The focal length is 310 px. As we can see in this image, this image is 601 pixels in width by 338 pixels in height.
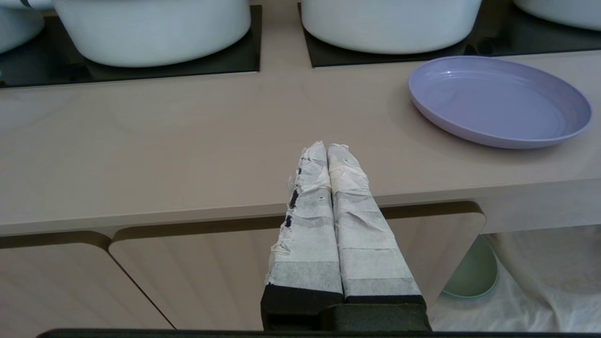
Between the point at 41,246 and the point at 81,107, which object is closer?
the point at 41,246

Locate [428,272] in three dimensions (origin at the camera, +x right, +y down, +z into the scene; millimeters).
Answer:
(169, 132, 403)

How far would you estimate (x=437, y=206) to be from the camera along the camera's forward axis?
1.019 ft

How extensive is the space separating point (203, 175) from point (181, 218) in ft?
0.168

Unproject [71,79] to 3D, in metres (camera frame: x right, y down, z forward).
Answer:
(-0.370, -0.149, 0.483)

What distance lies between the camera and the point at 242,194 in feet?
0.976

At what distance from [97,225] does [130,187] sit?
0.046 meters

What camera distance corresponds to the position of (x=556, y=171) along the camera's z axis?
307 millimetres

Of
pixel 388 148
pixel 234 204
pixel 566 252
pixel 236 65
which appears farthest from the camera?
pixel 566 252

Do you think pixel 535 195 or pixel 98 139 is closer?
pixel 535 195

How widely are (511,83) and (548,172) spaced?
17.6cm

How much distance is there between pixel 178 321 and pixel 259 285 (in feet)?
0.497

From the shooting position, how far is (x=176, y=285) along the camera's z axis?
1.179ft

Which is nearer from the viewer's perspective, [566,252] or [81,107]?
[81,107]

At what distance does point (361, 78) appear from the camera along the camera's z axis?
0.463m

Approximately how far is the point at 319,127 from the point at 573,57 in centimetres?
45.9

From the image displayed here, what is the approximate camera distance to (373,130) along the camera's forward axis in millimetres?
365

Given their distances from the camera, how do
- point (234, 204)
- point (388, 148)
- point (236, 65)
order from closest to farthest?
1. point (234, 204)
2. point (388, 148)
3. point (236, 65)

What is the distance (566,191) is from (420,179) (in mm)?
155

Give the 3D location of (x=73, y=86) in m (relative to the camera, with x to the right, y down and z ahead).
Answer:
(-0.357, -0.134, 0.471)

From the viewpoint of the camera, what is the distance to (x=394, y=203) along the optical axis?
295mm

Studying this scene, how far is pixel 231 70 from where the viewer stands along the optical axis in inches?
19.15

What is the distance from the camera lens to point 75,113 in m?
0.415
